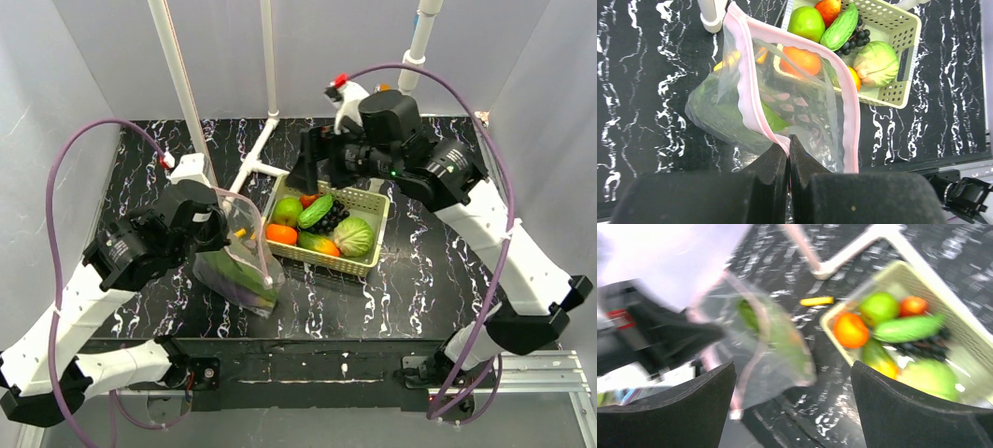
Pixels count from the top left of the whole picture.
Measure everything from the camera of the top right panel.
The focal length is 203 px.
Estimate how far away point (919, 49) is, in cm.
54.1
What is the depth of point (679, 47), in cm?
39.3
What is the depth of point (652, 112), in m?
0.381
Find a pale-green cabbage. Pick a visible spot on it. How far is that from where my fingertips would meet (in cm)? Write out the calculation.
Where the fingertips would meet: at (788, 138), depth ≈ 14.9 cm
Pale-green cabbage: at (876, 63), depth ≈ 41.0 cm
Ahead = object depth - fingertip depth = 41.0 - 14.9 = 26.1 cm
Right of the fingertips ≈ 17.6 cm
Down from the fingertips ≈ -12.0 cm
Straight-line distance = √(ahead² + right² + down²) = √(26.1² + 17.6² + (-12.0)²) = 33.7 cm
